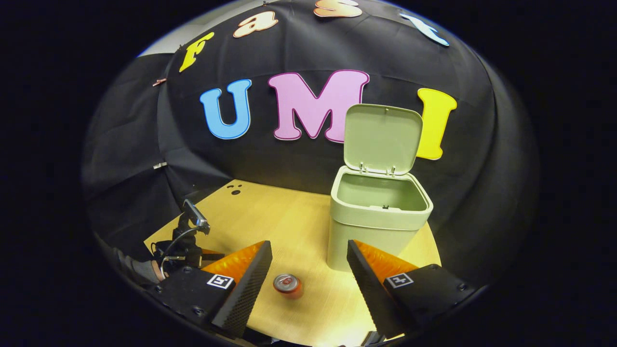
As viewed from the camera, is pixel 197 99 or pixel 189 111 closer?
pixel 197 99

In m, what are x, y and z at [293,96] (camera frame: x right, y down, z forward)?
(-0.051, -0.319, 0.464)

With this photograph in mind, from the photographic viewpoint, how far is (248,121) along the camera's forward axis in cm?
56.5

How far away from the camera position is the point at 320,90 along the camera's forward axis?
0.430 meters

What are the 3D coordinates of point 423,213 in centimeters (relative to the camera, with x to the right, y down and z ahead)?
(18.4, 6.3, 19.3)

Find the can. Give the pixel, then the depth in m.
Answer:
(288, 285), 0.230 m

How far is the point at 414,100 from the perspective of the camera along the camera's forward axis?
0.349 meters

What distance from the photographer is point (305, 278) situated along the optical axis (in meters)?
0.338

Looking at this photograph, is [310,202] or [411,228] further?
[310,202]

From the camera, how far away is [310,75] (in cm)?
40.4

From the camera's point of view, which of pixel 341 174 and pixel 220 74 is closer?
pixel 341 174

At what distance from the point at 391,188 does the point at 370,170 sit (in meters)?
0.096

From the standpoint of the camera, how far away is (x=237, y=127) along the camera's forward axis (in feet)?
1.947

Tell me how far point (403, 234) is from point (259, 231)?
47.5 centimetres

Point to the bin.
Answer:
(378, 217)

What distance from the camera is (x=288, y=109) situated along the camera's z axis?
50.0 cm

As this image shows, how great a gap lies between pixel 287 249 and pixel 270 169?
432 mm

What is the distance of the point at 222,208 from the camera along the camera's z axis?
25.55 inches

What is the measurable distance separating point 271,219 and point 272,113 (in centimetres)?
46.8
